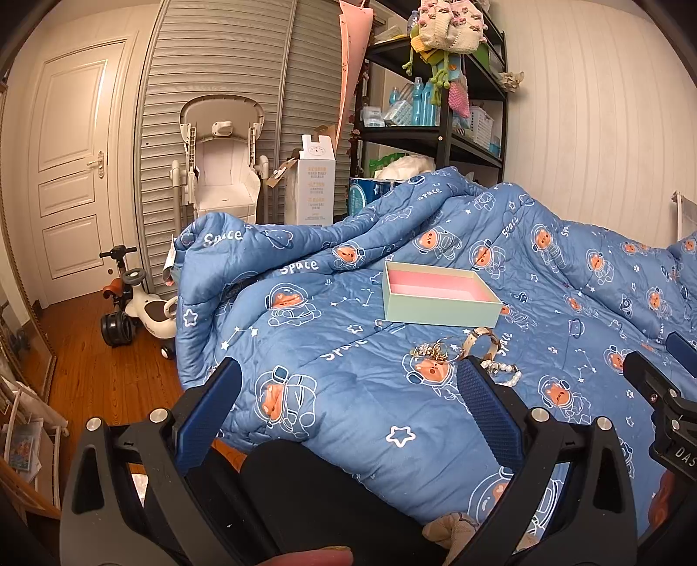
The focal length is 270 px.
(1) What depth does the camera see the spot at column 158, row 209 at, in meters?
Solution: 1.144 meters, roughly.
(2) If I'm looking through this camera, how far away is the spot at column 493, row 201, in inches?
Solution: Maybe 23.0 inches.
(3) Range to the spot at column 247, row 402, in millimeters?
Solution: 300 millimeters.
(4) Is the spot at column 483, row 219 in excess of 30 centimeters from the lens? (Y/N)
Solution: Y
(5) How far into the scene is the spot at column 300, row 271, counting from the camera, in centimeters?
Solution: About 49.0 centimeters from the camera.
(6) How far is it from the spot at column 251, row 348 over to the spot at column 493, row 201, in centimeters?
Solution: Just about 62.9 centimeters.
